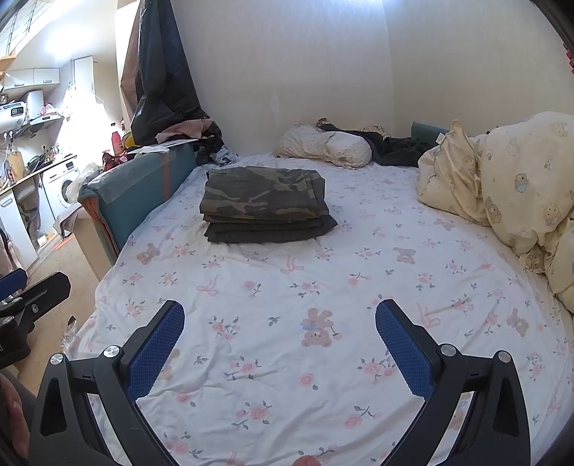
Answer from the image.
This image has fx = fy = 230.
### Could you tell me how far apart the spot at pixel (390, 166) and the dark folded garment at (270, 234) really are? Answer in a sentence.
Going straight from the spot at pixel (390, 166) to the dark folded garment at (270, 234) covers 82.4cm.

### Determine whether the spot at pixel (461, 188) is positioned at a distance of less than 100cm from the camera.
Yes.

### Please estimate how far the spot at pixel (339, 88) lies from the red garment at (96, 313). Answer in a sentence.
I don't see any red garment in this image.

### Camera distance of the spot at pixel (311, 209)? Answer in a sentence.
Looking through the camera, the spot at pixel (311, 209) is about 49.6cm away.

